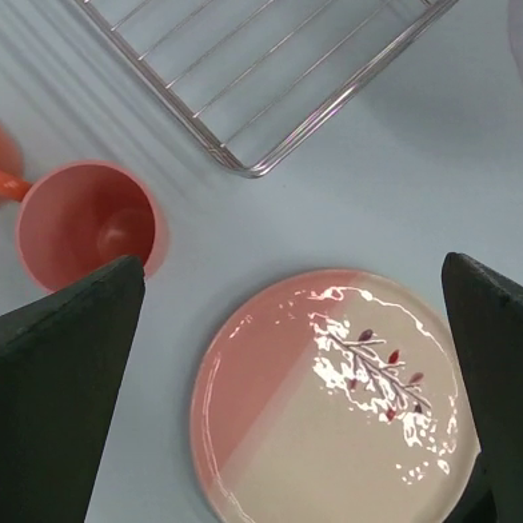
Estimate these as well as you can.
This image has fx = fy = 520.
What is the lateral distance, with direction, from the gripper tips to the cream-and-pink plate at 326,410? Right: 0.9 inches.
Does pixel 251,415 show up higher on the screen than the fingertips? No.
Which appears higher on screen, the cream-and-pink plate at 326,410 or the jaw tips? The jaw tips.
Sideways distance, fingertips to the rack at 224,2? Left: 2.1 inches.
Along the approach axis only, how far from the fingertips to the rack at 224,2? 12.0 inches.
